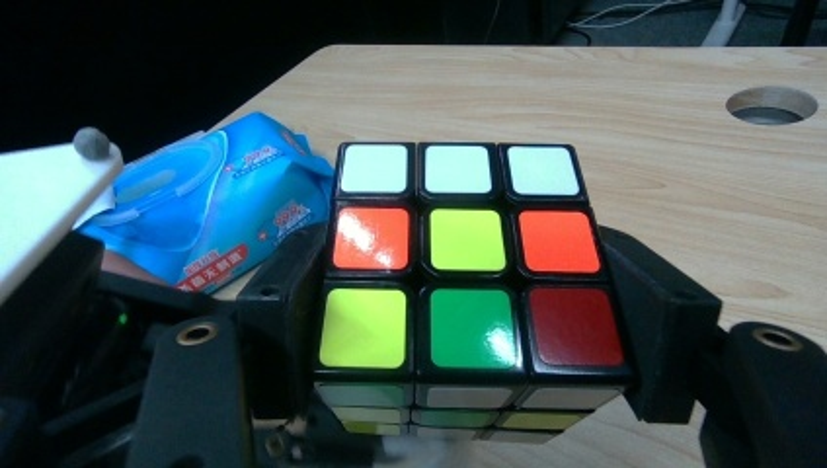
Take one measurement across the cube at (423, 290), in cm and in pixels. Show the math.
Actual size ≈ 6.0 cm
Edges: (320, 288), (613, 296)
Size in pixels = √((613 − 320)² + (296 − 288)²) = 293 px
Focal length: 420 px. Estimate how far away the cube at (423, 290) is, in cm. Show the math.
Depth = focal length × actual size / size in pixels = 420 × 6.0 / 293 = 8.6 cm
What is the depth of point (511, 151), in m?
0.110
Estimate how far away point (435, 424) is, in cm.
10.1
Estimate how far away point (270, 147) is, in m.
0.315
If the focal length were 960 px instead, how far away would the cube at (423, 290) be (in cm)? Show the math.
Depth = focal length × actual size / size in pixels = 960 × 6.0 / 293 = 19.7 cm
